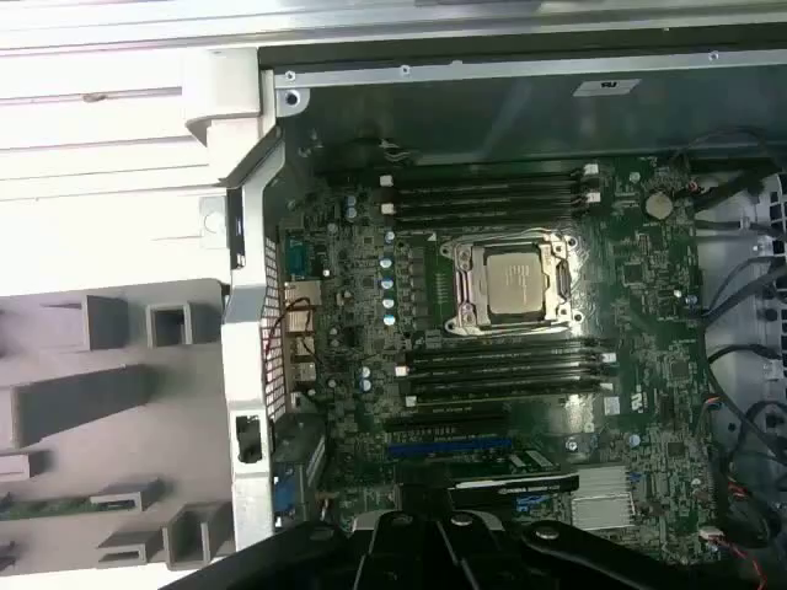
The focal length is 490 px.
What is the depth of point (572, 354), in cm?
35.6
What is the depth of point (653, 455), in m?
0.357
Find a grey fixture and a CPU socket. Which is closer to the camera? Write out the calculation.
Grey fixture: at (87, 406), depth ≈ 28.8 cm
CPU socket: at (510, 287), depth ≈ 35.1 cm
Compare the depths: 28.8 < 35.1
Closer to the camera: grey fixture
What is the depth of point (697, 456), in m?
0.357
